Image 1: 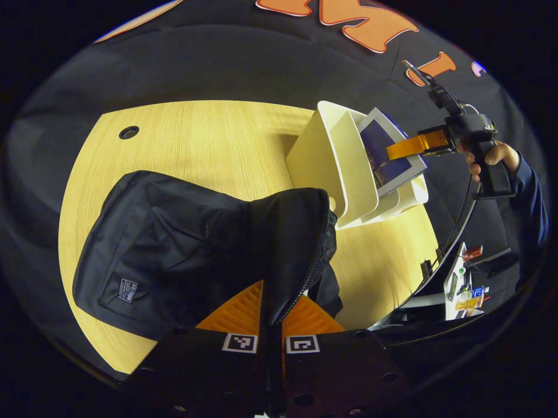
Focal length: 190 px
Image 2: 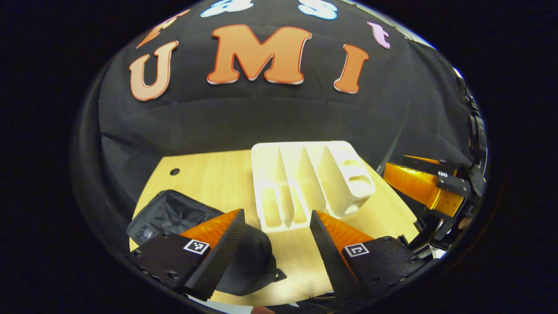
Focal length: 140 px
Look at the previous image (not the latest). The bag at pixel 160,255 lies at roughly 22.7 cm from the camera.
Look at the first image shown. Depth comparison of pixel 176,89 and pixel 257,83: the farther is pixel 257,83.
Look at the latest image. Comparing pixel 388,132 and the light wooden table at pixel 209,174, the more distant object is pixel 388,132.
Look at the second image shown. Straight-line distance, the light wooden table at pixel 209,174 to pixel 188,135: 24.0 cm.
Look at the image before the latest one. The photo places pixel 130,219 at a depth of 21.1 cm.
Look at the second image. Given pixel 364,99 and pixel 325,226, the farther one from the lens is pixel 364,99.
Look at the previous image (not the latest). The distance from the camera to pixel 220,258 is 25.6 cm.
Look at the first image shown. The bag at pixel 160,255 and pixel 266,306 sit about 21.3 cm from each other.
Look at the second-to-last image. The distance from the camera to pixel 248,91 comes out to 44.0 cm.
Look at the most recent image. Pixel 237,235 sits 10.6 cm from the camera.
